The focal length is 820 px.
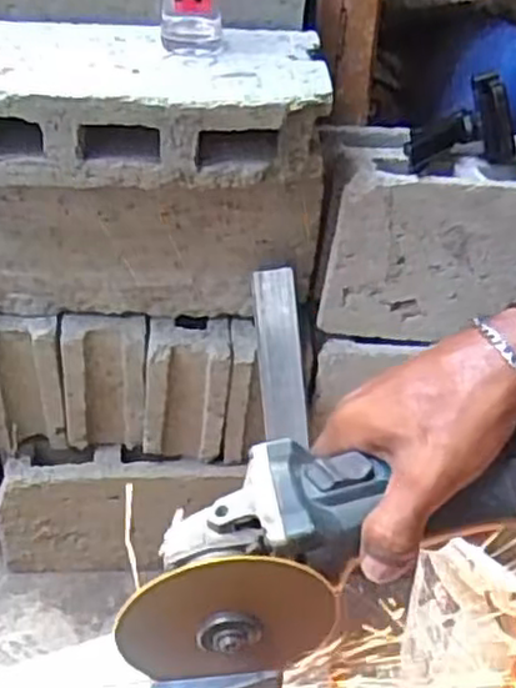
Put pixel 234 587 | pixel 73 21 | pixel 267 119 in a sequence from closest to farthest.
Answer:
pixel 234 587, pixel 267 119, pixel 73 21

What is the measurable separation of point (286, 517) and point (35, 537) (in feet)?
2.561

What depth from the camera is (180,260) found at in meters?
0.934

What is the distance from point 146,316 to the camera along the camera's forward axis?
0.971m

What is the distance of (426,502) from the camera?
37.0 cm

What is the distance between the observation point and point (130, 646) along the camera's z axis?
1.253ft

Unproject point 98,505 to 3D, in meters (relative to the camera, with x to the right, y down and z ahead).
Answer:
(-0.206, 0.208, 1.053)

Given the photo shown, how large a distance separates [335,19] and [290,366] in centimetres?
41.1

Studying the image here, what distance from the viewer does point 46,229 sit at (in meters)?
0.888

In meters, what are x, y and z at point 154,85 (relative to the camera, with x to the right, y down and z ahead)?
(-0.098, -0.245, 0.772)

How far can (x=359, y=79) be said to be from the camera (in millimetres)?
995

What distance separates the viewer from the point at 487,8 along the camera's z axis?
1.046 m

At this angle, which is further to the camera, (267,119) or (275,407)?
(275,407)

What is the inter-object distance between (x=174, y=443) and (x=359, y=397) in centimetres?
64.8

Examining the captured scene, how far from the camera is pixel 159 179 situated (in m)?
0.805

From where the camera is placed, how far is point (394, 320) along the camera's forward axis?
934 mm

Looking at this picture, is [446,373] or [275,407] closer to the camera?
[446,373]

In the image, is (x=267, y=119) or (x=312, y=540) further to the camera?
(x=267, y=119)

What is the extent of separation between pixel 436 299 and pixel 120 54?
42.9 centimetres

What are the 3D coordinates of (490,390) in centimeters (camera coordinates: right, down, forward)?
(10.4, 2.1, 36.6)

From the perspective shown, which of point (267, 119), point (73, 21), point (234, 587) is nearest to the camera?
point (234, 587)

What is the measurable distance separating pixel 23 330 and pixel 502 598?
586mm

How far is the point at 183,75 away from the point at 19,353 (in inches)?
14.67
